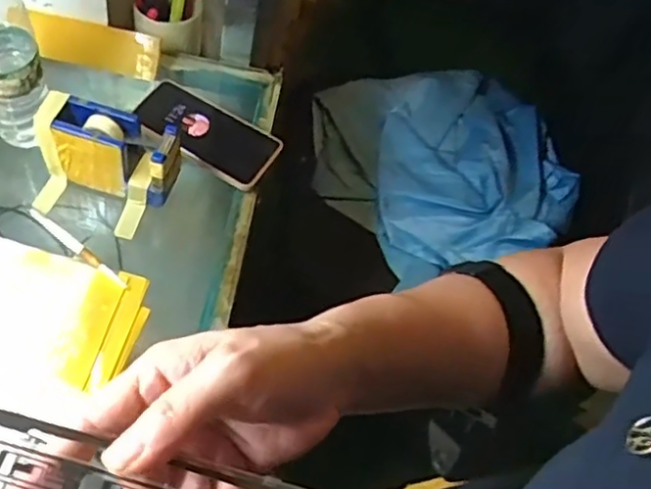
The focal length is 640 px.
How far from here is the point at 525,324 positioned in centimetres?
37.1

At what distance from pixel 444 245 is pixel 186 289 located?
41.4 cm

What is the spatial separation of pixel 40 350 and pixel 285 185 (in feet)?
1.858

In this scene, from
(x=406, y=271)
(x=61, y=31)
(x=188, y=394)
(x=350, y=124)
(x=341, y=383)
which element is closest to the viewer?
(x=188, y=394)

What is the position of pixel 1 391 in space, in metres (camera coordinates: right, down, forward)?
(-0.269, 0.123, 0.495)

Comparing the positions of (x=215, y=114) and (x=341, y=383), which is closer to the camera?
(x=341, y=383)

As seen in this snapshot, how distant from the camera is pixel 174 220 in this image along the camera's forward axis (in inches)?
29.80

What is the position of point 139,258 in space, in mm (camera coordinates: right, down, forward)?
(-229, 17, 761)

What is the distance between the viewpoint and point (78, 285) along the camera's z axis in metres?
0.565

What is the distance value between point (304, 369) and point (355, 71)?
124.5cm

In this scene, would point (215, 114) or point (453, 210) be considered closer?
point (215, 114)

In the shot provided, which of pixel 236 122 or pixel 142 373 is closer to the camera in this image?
pixel 142 373

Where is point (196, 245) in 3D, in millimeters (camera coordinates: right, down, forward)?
(-159, 1, 771)

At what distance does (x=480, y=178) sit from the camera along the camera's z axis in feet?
3.548

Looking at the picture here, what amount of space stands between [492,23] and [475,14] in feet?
0.155

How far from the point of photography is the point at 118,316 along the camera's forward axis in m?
0.561

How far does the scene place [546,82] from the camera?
1.340 metres

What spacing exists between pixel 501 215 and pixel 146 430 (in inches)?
34.46

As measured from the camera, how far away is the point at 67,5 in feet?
2.322

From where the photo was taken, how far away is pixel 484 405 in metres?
0.379

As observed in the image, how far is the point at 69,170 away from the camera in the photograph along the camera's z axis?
0.624m

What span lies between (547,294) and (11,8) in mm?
516

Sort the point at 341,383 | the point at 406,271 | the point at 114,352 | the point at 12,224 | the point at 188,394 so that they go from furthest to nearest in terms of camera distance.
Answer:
the point at 406,271 → the point at 12,224 → the point at 114,352 → the point at 341,383 → the point at 188,394
